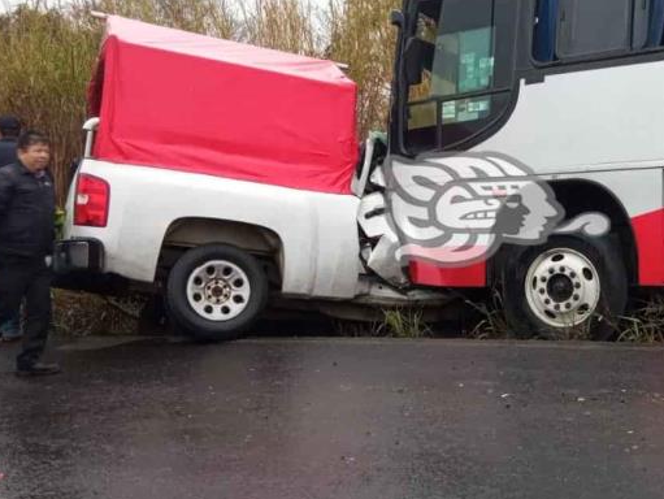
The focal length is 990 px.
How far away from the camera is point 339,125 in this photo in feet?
26.5

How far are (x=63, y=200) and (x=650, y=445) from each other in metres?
7.33

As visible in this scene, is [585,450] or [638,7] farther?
[638,7]

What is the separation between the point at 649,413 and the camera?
5096mm

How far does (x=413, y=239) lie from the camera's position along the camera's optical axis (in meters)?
8.07

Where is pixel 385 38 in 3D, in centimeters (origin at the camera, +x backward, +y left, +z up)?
(-1159, -63, 250)

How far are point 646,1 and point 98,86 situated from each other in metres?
4.50

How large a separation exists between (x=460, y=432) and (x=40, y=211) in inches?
130

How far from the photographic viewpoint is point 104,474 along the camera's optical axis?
4.55 m

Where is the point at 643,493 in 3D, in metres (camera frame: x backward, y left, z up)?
(-3.95, -1.24, -0.97)

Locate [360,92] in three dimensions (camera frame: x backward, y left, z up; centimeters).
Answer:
(-1115, -33, 178)

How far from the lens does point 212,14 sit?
12458 mm

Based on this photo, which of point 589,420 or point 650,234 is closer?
point 589,420

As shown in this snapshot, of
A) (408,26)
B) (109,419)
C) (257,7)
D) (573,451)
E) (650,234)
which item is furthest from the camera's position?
(257,7)

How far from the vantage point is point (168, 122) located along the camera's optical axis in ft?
24.7

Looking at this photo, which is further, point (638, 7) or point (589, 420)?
point (638, 7)

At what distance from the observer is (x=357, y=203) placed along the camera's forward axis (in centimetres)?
809

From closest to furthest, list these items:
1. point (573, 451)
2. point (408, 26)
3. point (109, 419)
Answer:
point (573, 451)
point (109, 419)
point (408, 26)

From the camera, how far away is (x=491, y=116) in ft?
25.5

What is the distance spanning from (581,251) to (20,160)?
409 centimetres

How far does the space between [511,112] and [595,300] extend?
5.21 feet

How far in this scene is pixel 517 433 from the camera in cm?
489

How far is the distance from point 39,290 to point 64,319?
2785 millimetres
